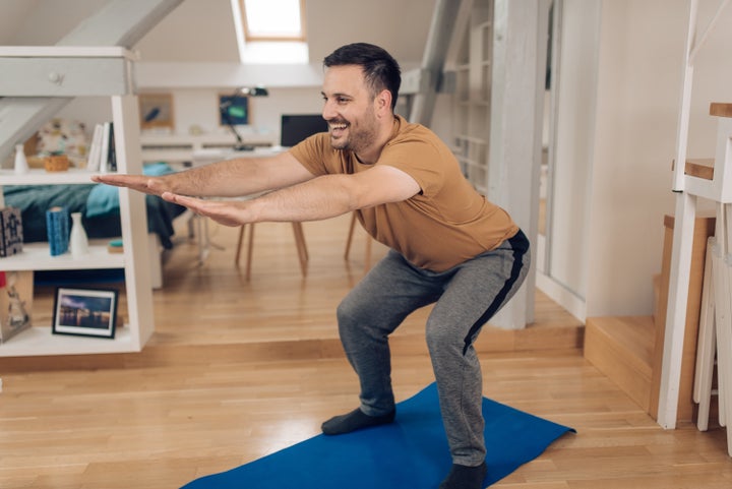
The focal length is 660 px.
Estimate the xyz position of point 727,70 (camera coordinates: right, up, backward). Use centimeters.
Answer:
(155, 74, -284)

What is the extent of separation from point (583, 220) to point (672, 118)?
2.08 feet

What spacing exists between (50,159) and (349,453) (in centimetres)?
184

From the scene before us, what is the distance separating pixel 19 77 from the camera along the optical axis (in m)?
2.75

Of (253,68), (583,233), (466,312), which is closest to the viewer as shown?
(466,312)

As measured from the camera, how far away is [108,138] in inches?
114

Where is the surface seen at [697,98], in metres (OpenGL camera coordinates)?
(1.44, 0.63, -2.88)

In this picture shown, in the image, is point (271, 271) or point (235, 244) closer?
point (271, 271)

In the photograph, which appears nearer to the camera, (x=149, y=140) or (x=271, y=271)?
(x=271, y=271)

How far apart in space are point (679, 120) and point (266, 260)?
315 centimetres

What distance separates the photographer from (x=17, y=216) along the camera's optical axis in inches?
122

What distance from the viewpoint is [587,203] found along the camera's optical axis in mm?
3246

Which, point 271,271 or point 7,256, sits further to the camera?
point 271,271

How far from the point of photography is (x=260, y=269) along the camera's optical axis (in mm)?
4531

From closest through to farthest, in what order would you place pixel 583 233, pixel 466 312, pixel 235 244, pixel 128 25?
pixel 466 312, pixel 128 25, pixel 583 233, pixel 235 244

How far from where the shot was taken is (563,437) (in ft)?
7.84

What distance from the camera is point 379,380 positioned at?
7.91ft

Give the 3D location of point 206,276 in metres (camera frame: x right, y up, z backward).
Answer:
(-1.05, -0.21, -4.39)

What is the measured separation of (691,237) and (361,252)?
9.69 ft

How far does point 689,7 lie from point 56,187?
142 inches

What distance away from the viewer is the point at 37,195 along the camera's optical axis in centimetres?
396

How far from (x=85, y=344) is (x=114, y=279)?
3.85 feet

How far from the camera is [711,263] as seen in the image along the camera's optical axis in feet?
7.53
